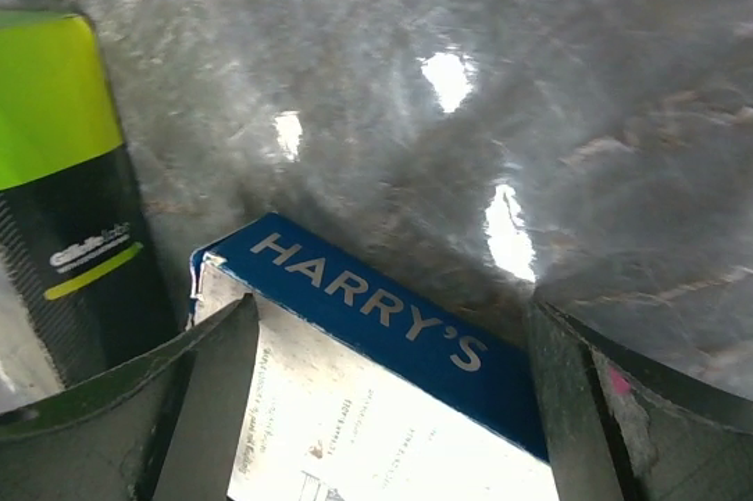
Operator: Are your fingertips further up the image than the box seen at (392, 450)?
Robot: Yes.
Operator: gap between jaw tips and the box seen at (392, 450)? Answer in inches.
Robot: 1.6 inches away.
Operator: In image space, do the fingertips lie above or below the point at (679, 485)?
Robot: In the 2D image, the fingertips are above the point at (679, 485).
